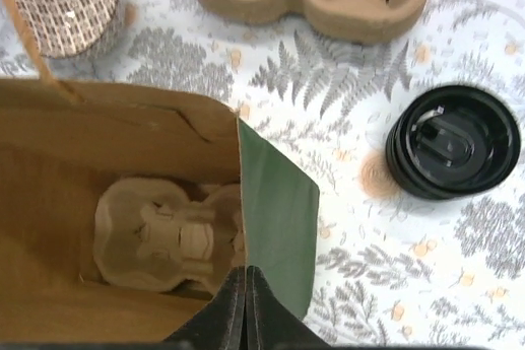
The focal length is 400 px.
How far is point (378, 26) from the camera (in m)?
0.324
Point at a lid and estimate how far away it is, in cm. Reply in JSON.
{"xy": [454, 147], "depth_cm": 31.6}
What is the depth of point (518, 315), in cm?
35.1
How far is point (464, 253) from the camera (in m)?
0.362
